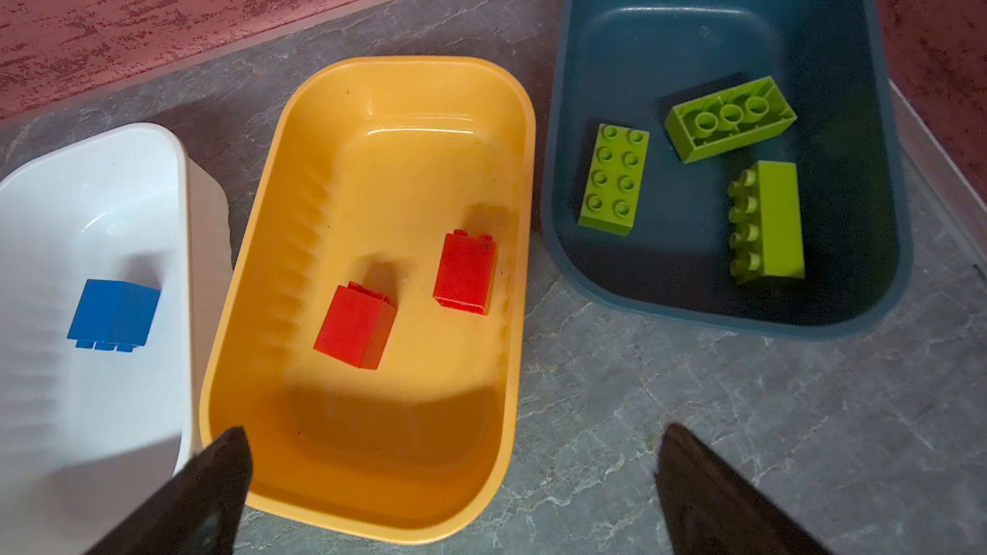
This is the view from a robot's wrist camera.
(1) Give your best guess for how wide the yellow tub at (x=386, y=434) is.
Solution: I'd estimate 16.2 centimeters.
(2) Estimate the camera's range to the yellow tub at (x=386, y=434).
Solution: 25.5 centimeters, roughly.
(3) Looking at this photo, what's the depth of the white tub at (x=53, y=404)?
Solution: 29.3 centimeters or so.
